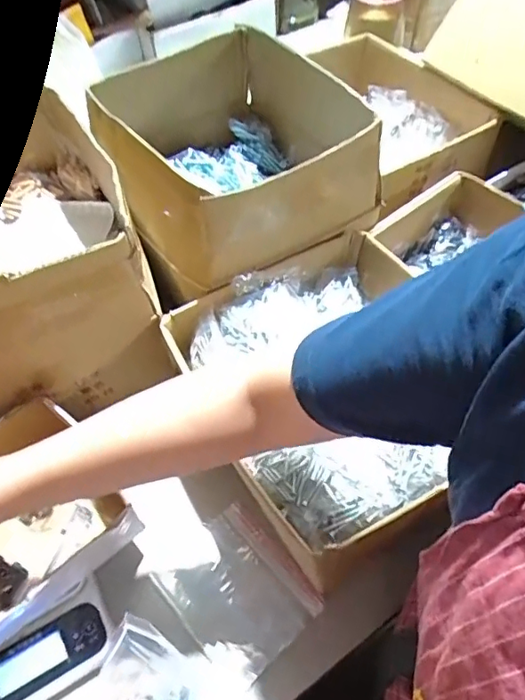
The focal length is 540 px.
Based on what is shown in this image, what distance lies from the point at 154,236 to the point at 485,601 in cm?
53.6

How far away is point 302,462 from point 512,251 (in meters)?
0.29

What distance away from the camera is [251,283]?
60.8 cm

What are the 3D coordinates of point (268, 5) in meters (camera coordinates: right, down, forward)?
(0.012, -0.725, 1.141)

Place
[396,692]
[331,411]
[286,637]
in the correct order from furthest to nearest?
[286,637] > [396,692] > [331,411]

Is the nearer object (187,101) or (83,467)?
(83,467)

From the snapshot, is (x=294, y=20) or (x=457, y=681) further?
(x=294, y=20)

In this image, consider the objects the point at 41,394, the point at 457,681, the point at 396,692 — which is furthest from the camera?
the point at 41,394

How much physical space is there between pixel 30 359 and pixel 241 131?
49.2 centimetres

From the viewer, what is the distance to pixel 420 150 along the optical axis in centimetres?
94.3

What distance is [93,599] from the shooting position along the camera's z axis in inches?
20.28

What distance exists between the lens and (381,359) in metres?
0.29

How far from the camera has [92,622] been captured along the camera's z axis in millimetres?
502

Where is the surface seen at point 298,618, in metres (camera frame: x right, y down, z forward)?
(0.034, 0.256, 0.516)

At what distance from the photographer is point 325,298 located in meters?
0.64

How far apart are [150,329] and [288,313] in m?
0.15

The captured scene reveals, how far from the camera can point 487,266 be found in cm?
25.1

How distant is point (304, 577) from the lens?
0.53 m

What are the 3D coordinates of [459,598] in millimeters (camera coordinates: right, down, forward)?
(91, 115, 251)

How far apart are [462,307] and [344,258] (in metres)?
0.41

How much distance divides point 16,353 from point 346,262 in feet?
1.25

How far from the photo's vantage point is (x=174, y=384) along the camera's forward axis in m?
0.42

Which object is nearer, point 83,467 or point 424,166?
point 83,467
